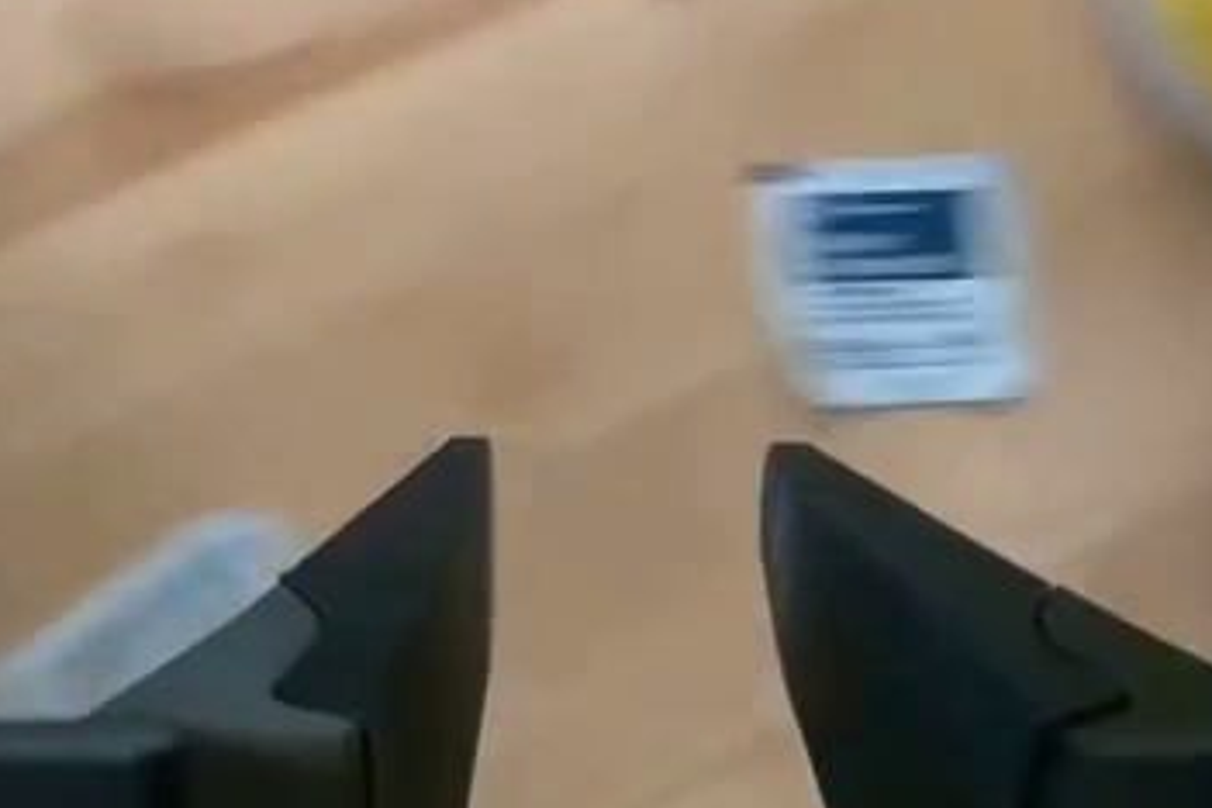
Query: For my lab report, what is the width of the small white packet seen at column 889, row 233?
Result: about 0.053 m
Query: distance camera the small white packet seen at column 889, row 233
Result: about 0.227 m
